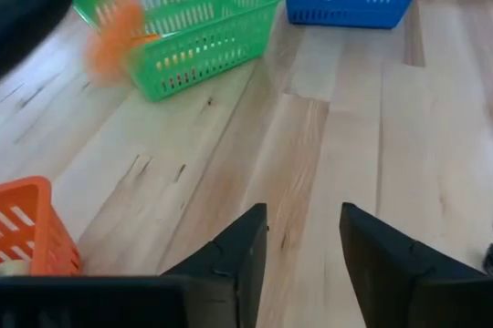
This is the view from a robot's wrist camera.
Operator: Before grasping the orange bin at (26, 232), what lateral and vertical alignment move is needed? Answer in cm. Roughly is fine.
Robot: left 14, down 3
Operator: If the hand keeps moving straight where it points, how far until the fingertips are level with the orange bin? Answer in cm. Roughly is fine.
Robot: 3
